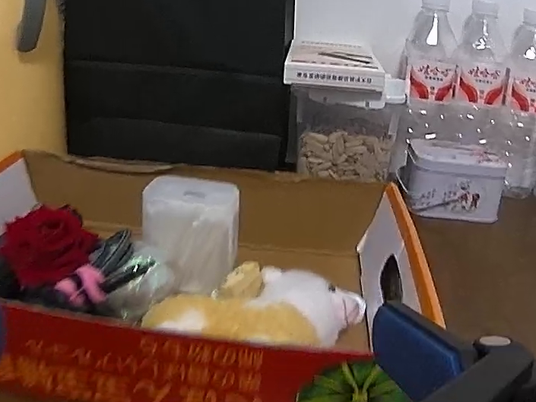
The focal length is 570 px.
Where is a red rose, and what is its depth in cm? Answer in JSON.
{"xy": [43, 245], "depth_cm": 32.1}
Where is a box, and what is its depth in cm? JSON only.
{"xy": [448, 179], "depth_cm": 53.5}
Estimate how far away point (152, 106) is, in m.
0.62
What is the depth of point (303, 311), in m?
0.30
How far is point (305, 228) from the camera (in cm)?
46.5
